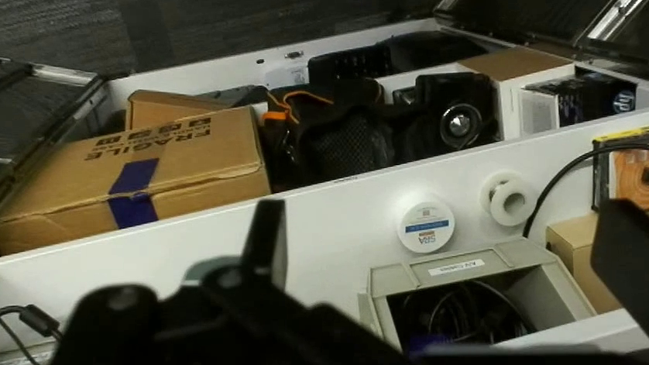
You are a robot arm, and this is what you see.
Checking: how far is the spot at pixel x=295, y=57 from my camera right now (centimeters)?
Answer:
Approx. 150.4 centimeters.
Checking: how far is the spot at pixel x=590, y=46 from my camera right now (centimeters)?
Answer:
Approx. 87.9 centimeters.
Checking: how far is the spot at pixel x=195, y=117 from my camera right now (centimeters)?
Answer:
Approx. 103.9 centimeters.
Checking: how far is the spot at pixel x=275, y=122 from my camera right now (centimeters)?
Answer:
Approx. 92.5 centimeters.
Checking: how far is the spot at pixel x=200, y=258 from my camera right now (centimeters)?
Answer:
Approx. 65.9 centimeters.
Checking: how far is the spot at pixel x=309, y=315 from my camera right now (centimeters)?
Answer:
Approx. 9.5 centimeters.
